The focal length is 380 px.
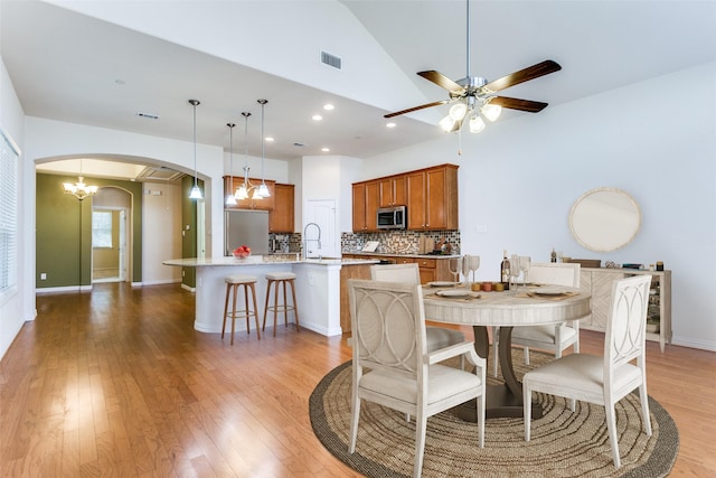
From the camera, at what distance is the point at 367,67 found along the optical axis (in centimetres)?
477

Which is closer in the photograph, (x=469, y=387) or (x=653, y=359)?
(x=469, y=387)

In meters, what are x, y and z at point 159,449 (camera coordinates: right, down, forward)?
(-1.07, 1.13, 2.04)

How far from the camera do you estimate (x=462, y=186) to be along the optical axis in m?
6.10

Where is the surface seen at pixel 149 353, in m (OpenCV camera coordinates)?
(-2.10, 1.15, 3.81)

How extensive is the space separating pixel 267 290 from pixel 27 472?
293 centimetres

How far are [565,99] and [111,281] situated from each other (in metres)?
11.3

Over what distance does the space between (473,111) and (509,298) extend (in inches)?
63.6

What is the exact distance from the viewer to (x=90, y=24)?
300cm

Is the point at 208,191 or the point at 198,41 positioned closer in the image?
the point at 198,41

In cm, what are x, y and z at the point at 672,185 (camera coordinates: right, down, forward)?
(338, -58, 405)

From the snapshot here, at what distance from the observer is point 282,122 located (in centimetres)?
548

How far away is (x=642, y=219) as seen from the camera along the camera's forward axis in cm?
425

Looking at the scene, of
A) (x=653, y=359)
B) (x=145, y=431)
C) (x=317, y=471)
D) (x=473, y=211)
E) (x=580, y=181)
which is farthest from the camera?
(x=473, y=211)

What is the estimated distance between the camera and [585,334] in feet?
14.8

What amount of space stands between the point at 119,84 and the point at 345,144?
11.7 ft

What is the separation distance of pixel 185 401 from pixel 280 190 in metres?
5.63

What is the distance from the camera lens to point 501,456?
76.6 inches

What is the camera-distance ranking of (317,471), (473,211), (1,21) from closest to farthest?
1. (317,471)
2. (1,21)
3. (473,211)

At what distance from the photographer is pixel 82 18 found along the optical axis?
2.92 meters

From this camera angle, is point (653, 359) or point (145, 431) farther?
point (653, 359)

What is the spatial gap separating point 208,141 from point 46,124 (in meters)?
2.14

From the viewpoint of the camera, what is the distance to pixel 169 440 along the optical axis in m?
2.13
